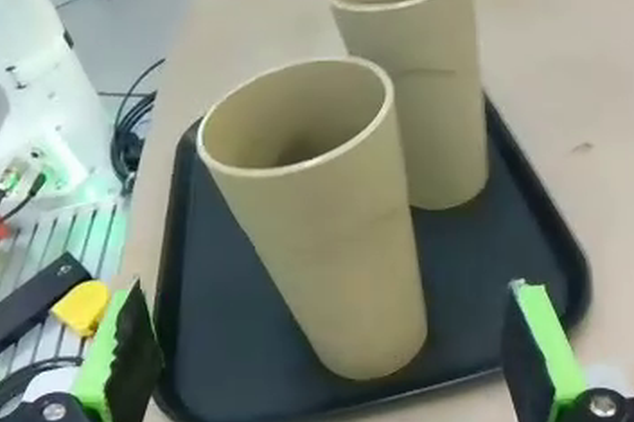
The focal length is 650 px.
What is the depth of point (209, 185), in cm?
51.8
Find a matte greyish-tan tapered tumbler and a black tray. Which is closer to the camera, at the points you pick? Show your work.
Matte greyish-tan tapered tumbler: pixel (354, 282), depth: about 28.4 cm
Black tray: pixel (243, 370), depth: about 35.6 cm
Comparison: 28.4 < 35.6
Closer: matte greyish-tan tapered tumbler
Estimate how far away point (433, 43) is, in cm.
34.8
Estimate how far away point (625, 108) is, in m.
0.46
